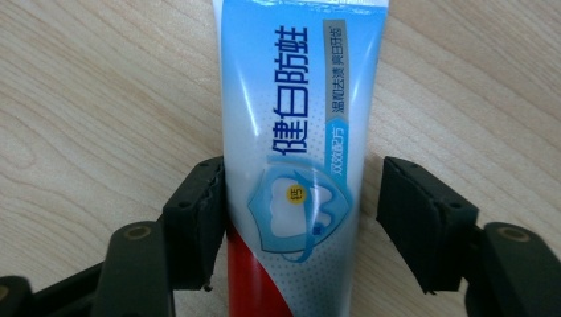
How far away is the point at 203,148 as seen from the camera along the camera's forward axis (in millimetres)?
106

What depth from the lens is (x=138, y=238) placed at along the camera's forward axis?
61 mm

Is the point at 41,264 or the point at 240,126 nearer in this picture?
the point at 240,126

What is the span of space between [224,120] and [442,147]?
81mm

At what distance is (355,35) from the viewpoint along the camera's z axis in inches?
3.67

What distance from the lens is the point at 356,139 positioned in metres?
0.085

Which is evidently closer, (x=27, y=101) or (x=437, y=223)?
(x=437, y=223)

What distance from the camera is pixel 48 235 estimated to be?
0.109m

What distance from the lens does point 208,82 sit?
0.341ft

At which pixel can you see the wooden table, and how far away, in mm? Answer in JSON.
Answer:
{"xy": [86, 99], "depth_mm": 104}

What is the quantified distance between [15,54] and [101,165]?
0.049m

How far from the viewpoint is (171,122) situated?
105 mm

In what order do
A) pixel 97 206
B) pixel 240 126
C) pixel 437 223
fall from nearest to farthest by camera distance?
pixel 437 223 → pixel 240 126 → pixel 97 206

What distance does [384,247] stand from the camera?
112 millimetres

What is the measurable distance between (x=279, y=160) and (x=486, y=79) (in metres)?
0.084

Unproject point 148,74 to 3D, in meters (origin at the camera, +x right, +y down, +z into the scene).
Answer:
(-0.047, -0.030, 0.103)

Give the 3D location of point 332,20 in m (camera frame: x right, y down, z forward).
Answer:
(0.017, -0.045, 0.093)

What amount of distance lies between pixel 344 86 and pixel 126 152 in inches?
3.20
